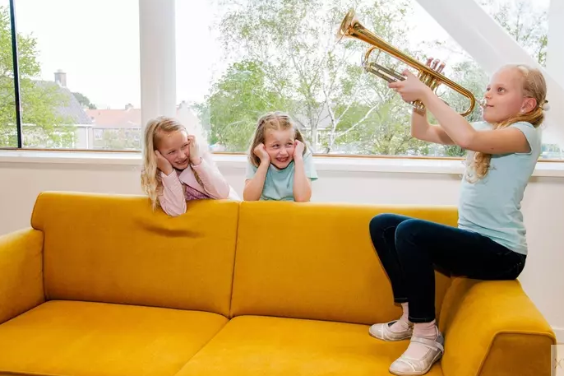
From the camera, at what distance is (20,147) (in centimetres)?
386

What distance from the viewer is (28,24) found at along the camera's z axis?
3.78 metres

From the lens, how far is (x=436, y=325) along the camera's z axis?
6.48 ft

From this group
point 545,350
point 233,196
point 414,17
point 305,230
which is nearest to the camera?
point 545,350

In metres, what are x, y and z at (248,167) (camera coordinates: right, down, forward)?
(-0.16, -0.10, 2.60)

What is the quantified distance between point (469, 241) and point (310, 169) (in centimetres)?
91

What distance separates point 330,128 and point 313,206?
1366 millimetres

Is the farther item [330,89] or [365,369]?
[330,89]

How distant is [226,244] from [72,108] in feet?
7.05

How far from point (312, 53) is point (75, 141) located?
173 cm

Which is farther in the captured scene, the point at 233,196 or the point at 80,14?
the point at 80,14

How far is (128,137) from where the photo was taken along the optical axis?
3.73m

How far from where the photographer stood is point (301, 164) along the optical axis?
248 cm

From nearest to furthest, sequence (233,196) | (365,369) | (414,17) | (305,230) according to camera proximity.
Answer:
(365,369), (305,230), (233,196), (414,17)

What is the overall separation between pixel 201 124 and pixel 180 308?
1.64 meters

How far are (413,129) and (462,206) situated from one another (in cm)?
42

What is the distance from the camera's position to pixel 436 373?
168cm

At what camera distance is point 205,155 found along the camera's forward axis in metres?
2.59

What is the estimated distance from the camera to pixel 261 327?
6.60 feet

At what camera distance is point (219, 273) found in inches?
86.5

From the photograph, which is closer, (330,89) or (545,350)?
(545,350)

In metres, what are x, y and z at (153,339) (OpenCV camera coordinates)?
(-0.44, 0.52, 1.90)

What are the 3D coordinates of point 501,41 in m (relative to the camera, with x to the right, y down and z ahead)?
(1.11, -0.74, 2.76)
